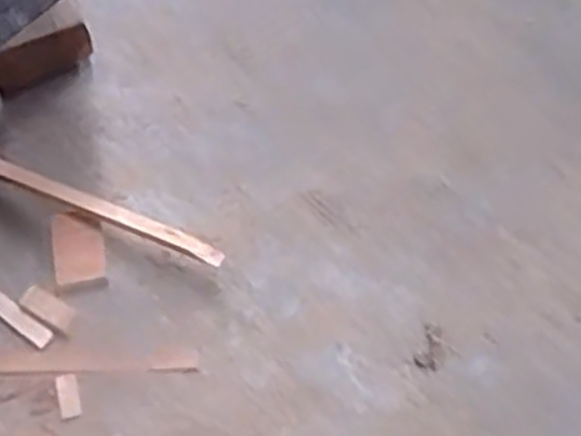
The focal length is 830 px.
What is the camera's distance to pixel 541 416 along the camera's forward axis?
0.706m

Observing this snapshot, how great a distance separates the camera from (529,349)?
72.9cm

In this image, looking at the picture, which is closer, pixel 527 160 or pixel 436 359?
pixel 436 359

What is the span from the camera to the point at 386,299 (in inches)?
28.85

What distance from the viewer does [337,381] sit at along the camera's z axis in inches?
27.52

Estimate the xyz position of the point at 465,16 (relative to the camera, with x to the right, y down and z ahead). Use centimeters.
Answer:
(18.2, -21.1, 87.1)

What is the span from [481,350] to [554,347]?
6.4cm

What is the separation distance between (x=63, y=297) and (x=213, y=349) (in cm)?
13.2

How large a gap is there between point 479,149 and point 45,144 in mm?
412

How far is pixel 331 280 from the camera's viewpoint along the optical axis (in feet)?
2.408

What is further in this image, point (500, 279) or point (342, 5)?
point (342, 5)

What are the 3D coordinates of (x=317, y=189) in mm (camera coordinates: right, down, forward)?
(25, -27, 761)

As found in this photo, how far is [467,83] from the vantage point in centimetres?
83.8

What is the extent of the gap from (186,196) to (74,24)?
191 millimetres

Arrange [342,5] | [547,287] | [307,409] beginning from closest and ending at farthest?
[307,409] → [547,287] → [342,5]

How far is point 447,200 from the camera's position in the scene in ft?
2.552

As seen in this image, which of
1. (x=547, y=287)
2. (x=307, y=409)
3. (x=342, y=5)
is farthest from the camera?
(x=342, y=5)

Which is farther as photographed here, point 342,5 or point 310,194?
point 342,5

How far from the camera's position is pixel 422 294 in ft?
2.420

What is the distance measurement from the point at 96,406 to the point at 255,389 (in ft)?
0.423

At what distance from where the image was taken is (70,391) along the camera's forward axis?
667mm

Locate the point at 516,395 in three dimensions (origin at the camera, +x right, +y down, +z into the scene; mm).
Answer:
(185, 145, 710)

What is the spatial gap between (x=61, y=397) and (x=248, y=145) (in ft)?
0.916
